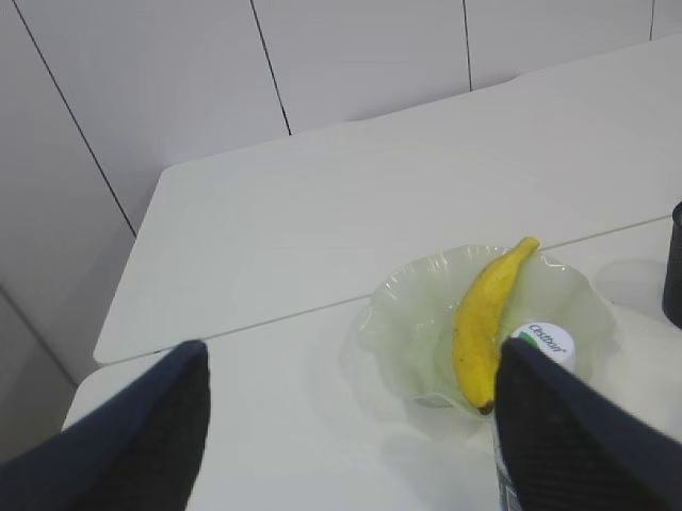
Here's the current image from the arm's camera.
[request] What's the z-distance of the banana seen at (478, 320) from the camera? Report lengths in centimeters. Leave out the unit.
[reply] 48
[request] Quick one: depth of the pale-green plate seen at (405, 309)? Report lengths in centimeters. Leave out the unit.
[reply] 54
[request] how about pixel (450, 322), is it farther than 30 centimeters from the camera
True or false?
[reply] True
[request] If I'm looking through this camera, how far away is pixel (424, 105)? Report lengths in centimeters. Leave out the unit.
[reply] 107
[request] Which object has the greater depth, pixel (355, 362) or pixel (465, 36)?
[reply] pixel (465, 36)
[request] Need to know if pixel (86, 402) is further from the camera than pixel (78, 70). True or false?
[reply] False
